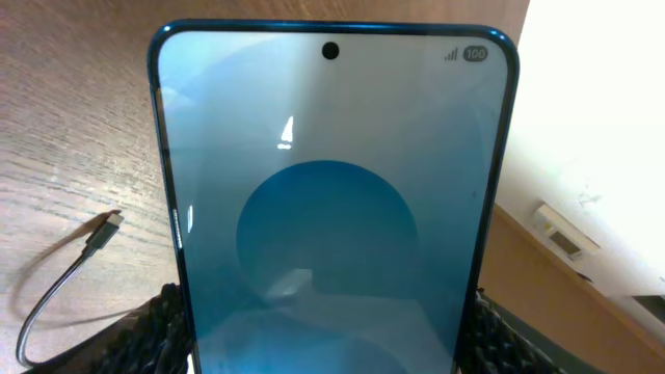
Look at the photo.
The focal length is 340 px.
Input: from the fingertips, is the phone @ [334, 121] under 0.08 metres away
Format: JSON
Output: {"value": true}
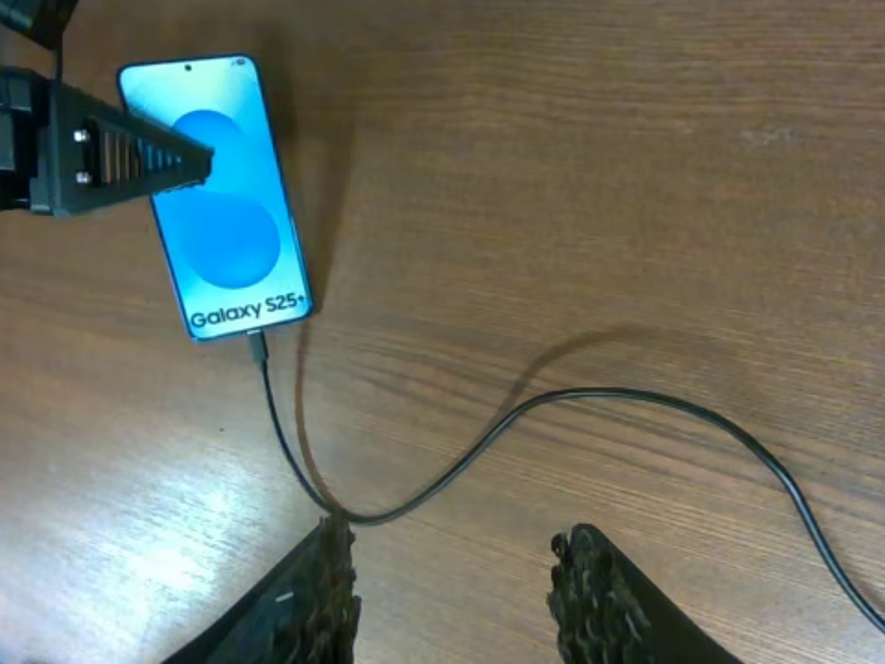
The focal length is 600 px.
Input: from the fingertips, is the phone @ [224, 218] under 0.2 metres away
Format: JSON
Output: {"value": false}
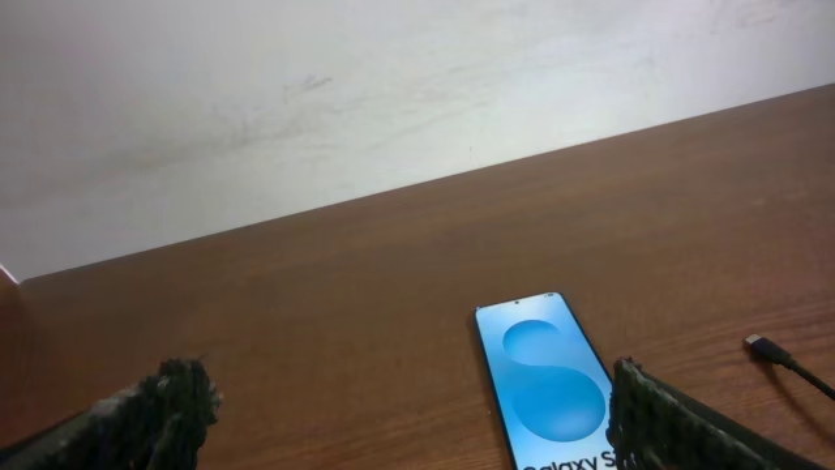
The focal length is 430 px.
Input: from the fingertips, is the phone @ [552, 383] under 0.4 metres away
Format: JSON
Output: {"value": true}
